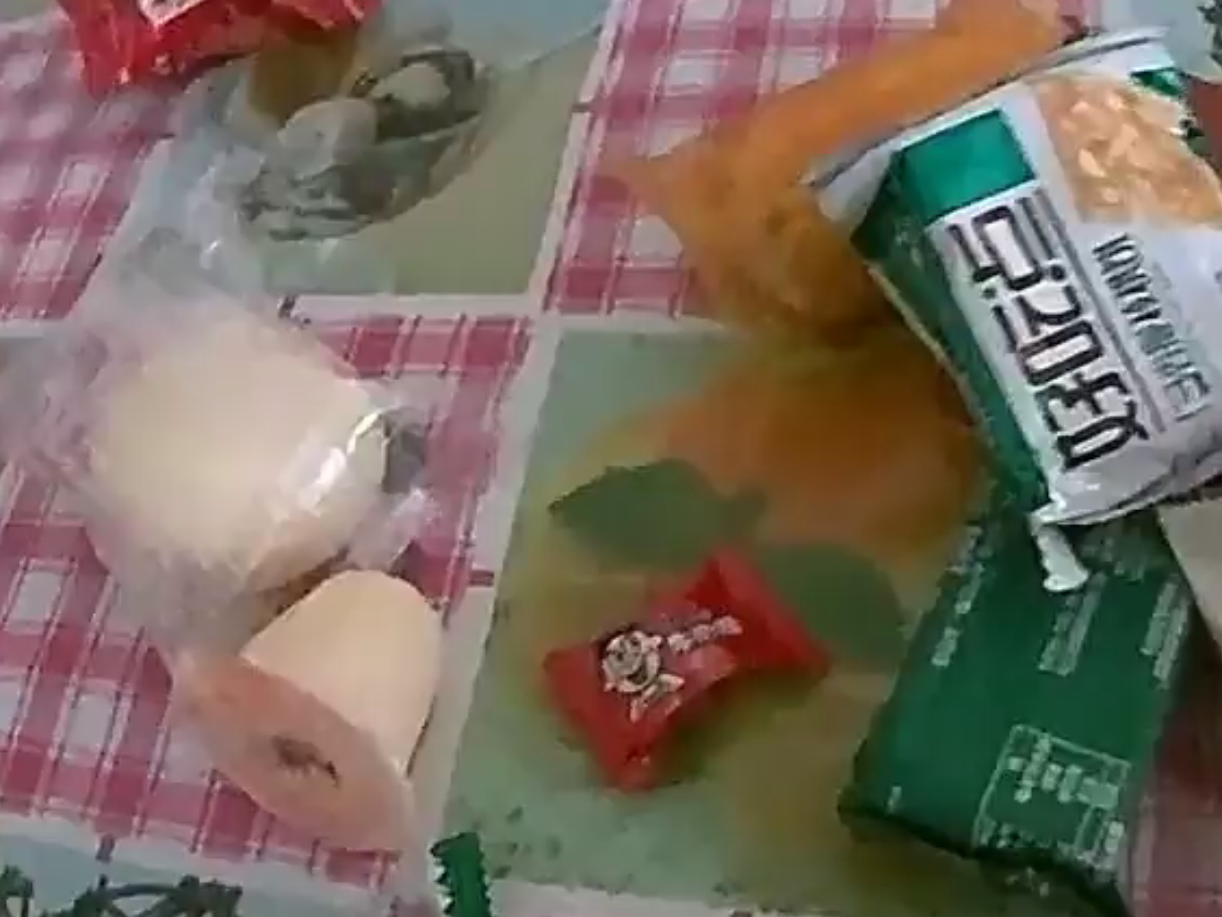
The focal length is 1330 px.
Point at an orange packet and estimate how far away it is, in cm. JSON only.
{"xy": [772, 267], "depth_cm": 23.2}
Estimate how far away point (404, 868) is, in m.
0.228
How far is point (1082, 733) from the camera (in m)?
0.187
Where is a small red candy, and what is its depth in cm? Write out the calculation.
Pixel: (627, 688)
Endpoints: (575, 732), (779, 601)
Apparent size = sqrt((779 - 575)^2 + (732 - 601)^2) = 242 px
Real size ≈ 4.2 cm
Distance from the camera = focal length * real size / apparent size = 1330 * 4.2 / 242 = 23.1 cm
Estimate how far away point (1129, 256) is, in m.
0.181
